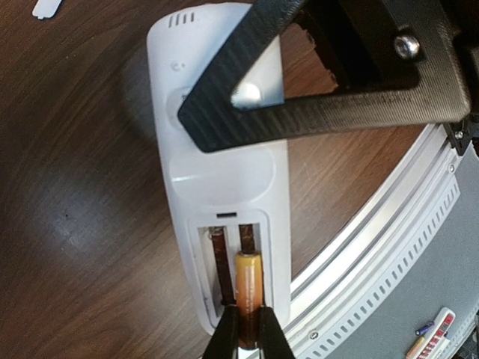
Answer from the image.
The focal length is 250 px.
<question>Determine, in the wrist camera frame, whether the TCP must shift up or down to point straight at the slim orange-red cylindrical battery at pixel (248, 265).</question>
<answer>up</answer>
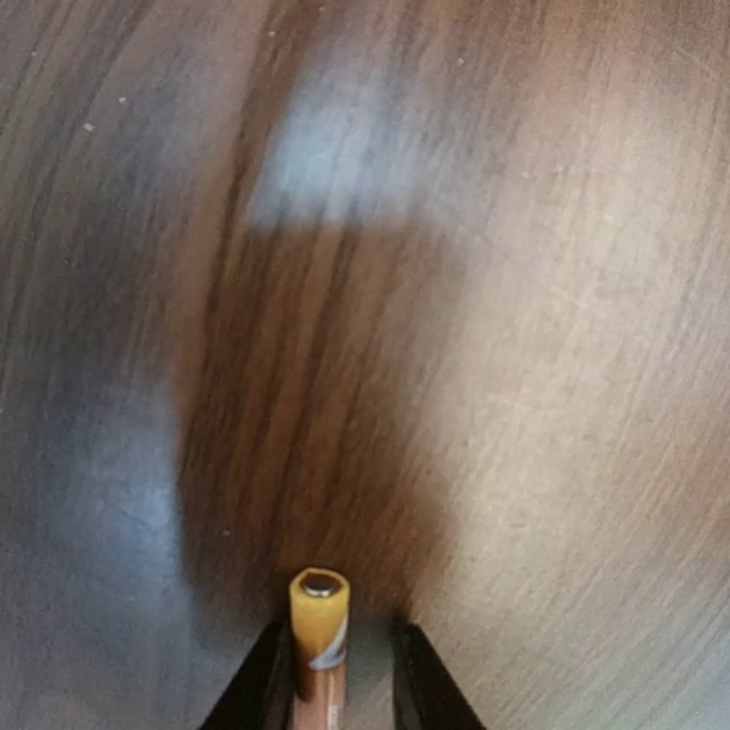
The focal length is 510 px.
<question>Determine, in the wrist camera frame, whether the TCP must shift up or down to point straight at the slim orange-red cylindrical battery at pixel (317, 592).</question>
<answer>up</answer>
